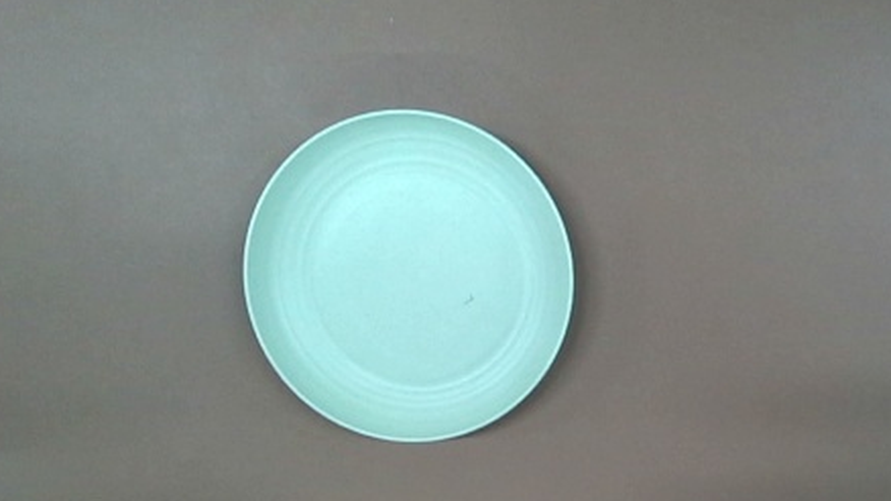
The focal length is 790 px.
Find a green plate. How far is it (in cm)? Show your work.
Pixel: (409, 275)
Endpoints: (408, 110), (408, 442)
Size in the image = 442 - 110 = 332 px
Real size: about 22.9 cm
Distance from the camera = focal length * real size / size in the image = 790 * 22.9 / 332 = 54.5 cm
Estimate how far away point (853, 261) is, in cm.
55.5
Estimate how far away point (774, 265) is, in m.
0.556
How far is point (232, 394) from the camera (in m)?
0.579
